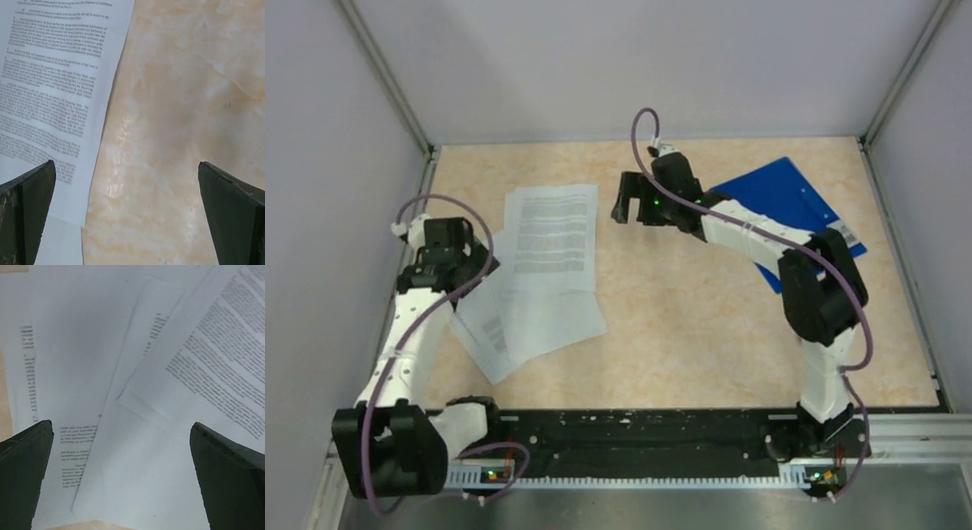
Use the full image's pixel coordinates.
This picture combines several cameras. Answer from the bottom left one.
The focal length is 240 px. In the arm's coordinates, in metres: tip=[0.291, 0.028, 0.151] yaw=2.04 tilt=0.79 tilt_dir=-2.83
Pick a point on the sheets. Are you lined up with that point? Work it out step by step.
Sheets: pixel (118, 447)
Spot straight below the gripper: (101, 403)
Offset right in the picture: about 0.020 m
Offset up in the picture: about -0.055 m
Picture right, in the arm's axes = (cos(yaw), sin(yaw)) = (cos(2.04), sin(2.04)) = (-0.452, 0.892)
Picture up, in the arm's axes = (-sin(yaw), cos(yaw)) = (-0.892, -0.452)
Move = offset right * picture right + offset up * picture up = 0.020 * (-0.452, 0.892) + (-0.055) * (-0.892, -0.452) = (0.040, 0.043) m
Goal = tip + move = (0.291, 0.028) + (0.040, 0.043) = (0.331, 0.071) m
Length of the move = sqrt(0.040^2 + 0.043^2) = 0.059 m
Lined up (within 0.02 m)? 0.059 >= 0.02, so no
